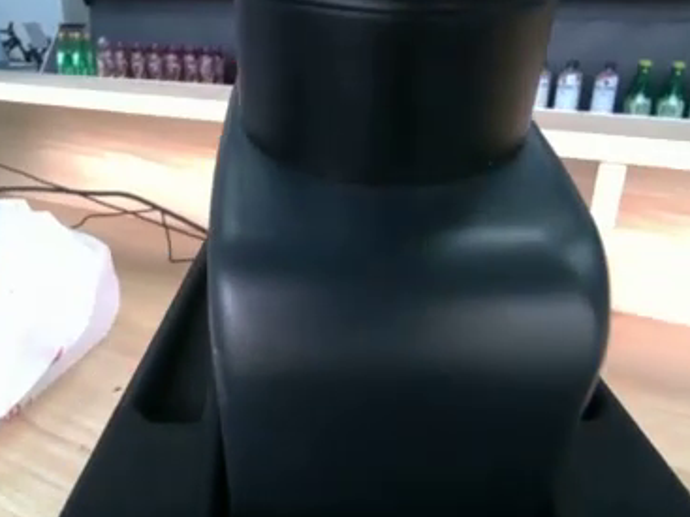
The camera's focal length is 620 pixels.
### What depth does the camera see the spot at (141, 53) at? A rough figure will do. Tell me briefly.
2221 mm.

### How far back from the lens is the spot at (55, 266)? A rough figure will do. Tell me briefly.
Its depth is about 419 mm.

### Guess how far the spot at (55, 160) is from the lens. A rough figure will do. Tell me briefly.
743 mm or so.

